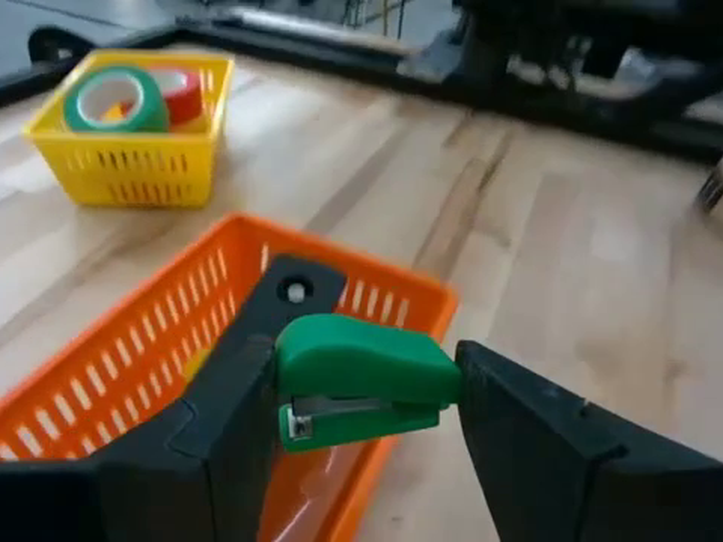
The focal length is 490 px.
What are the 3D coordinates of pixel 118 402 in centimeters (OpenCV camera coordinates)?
(-9.8, 5.3, 18.8)

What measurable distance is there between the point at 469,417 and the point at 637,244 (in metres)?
0.333

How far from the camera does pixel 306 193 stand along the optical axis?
0.377m

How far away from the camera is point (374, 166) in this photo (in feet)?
1.380

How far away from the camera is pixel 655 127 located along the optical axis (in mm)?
475

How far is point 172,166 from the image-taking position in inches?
12.41

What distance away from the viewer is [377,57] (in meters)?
0.584

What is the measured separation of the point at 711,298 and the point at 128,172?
0.391 m

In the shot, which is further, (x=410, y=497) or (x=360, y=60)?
(x=360, y=60)

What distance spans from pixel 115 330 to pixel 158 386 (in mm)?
42

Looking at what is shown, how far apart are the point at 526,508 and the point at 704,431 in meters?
0.225

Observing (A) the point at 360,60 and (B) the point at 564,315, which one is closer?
(B) the point at 564,315

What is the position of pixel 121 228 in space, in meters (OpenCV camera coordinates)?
(-0.166, -0.030, 0.325)

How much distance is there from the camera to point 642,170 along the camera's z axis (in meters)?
0.465

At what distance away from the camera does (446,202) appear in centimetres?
38.6

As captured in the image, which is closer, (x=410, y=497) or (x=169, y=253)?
(x=410, y=497)

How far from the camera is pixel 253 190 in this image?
371mm

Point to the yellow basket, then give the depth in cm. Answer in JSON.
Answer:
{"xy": [139, 158], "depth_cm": 30.5}
